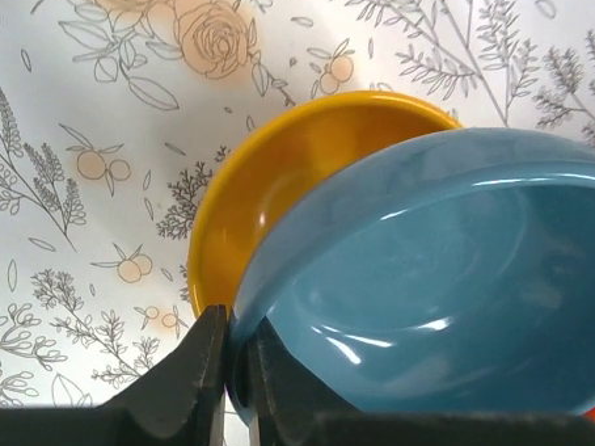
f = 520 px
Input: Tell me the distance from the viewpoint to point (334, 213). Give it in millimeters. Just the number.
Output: 108
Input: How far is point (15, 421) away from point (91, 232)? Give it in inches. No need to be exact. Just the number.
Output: 7
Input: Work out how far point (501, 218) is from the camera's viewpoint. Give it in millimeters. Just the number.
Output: 162
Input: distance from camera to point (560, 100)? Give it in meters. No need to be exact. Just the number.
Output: 0.25
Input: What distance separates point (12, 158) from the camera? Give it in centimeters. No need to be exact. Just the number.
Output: 18
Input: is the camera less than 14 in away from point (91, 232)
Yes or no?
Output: yes
